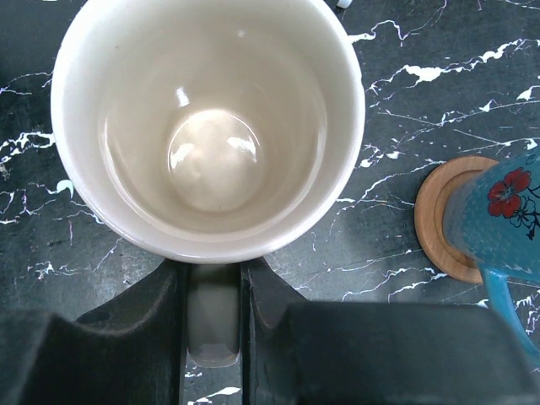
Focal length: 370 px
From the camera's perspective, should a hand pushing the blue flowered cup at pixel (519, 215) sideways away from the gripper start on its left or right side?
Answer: left
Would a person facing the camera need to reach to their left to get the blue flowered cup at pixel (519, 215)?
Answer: yes
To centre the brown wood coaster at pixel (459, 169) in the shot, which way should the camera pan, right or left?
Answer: right
